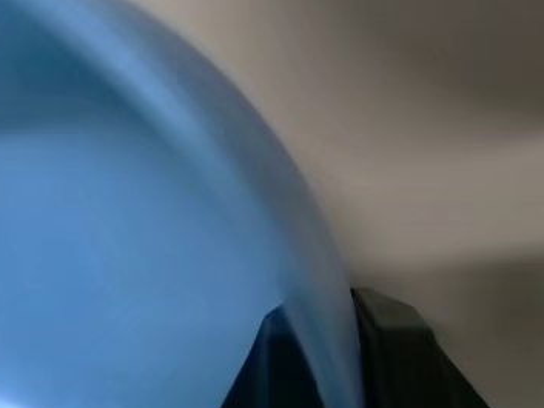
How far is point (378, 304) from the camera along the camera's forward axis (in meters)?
0.078

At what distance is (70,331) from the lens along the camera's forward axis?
0.135m

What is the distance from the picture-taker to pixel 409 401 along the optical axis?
0.064 m

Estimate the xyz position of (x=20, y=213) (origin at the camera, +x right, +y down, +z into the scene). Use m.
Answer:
(-0.052, 0.002, 0.126)

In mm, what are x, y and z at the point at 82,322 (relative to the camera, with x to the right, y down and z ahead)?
(-42, 26, 132)

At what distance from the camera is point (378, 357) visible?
2.66 inches

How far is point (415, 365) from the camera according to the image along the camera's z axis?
6.7 centimetres

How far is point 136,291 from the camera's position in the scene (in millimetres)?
123

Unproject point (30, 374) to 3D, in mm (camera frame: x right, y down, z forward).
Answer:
(-57, 41, 141)

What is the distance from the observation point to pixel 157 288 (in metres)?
0.119

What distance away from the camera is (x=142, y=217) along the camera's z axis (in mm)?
115

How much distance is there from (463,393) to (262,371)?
0.023 m

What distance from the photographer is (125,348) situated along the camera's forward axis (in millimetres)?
129
